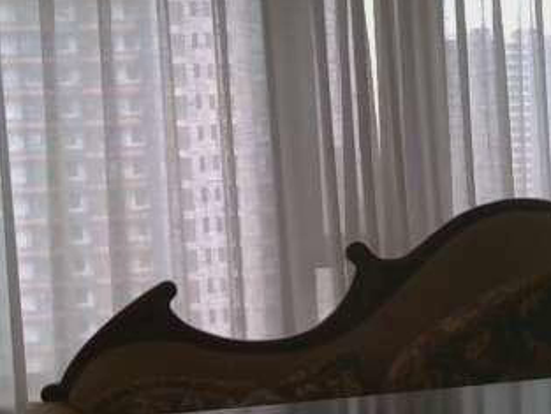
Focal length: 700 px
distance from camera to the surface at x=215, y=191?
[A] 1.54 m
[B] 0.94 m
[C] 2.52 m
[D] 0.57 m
[C]
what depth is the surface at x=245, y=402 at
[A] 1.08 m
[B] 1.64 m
[B]
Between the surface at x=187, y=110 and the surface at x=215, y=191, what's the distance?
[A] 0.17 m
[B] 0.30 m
[B]
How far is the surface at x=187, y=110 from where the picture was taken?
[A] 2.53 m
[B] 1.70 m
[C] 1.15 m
[A]
